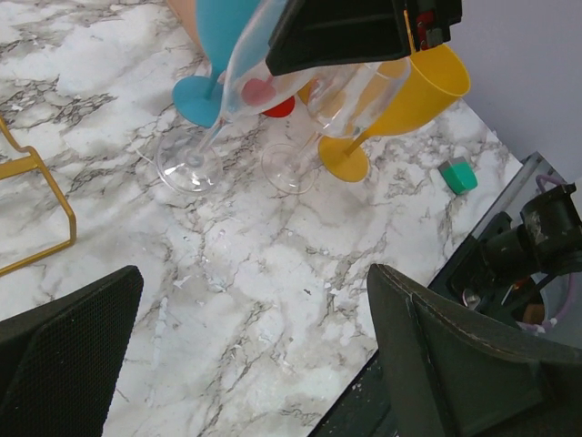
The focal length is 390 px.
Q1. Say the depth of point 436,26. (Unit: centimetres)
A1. 18.2 cm

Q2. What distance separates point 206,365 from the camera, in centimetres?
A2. 33.0 cm

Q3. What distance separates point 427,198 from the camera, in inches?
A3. 21.9 in

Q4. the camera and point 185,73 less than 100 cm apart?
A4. yep

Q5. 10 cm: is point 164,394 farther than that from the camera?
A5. yep

